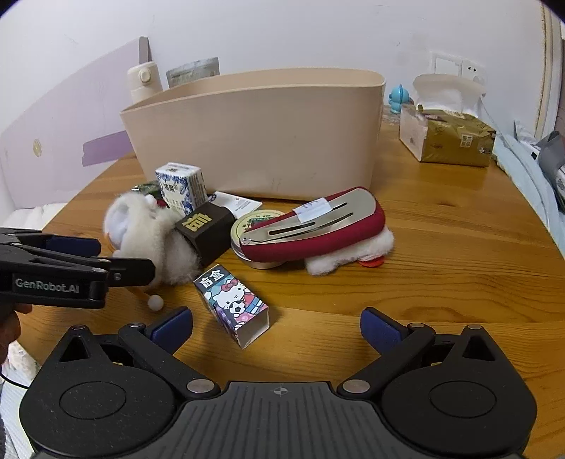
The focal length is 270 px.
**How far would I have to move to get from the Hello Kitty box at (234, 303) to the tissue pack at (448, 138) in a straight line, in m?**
Measured in 3D, the distance from the Hello Kitty box at (234, 303) to the tissue pack at (448, 138) is 0.345 m.

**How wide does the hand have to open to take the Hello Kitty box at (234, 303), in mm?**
To fit around the Hello Kitty box at (234, 303), the fingers should spread 27 mm.

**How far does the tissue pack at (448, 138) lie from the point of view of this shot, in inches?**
Along the camera's viewing axis, the tissue pack at (448, 138) is 11.2 in out.

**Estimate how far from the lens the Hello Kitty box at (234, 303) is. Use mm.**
Seen from the camera, the Hello Kitty box at (234, 303) lies at a depth of 155 mm.

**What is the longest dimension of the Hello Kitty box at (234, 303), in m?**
A ruler laid along the Hello Kitty box at (234, 303) would read about 0.055 m.

